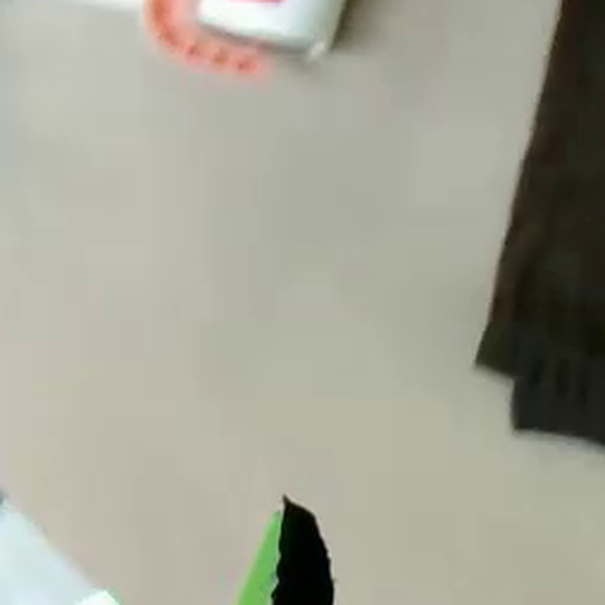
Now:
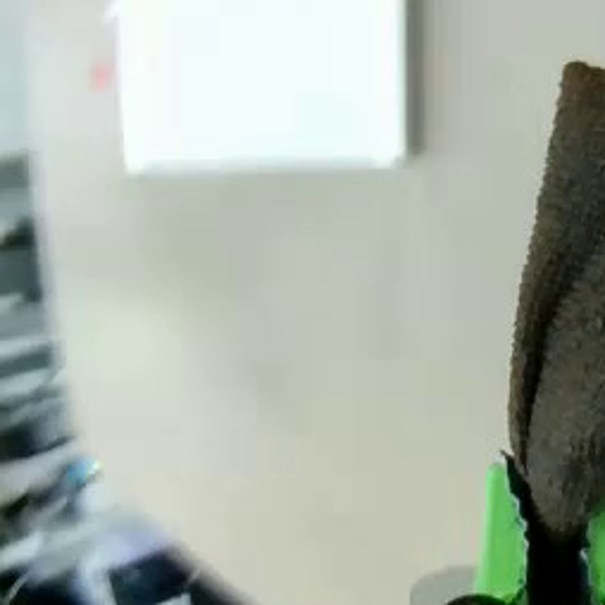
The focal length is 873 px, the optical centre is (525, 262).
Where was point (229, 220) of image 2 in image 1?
[85, 81]
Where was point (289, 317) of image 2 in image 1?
[128, 207]
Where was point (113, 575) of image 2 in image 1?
out of view
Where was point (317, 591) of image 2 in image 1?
[88, 509]
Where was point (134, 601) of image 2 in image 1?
out of view
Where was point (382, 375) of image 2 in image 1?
[224, 297]
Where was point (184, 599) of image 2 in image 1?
out of view
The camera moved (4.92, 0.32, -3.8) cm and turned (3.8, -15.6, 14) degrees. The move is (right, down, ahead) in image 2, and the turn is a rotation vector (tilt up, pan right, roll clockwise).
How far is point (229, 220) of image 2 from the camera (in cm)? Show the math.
Match in image 1: (85, 81)
Lens distortion: too large to triangulate
Depth ~ 46.5 cm
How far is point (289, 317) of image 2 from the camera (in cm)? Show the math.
Match in image 1: (128, 207)
Lens distortion: too large to triangulate
Depth ~ 44.6 cm
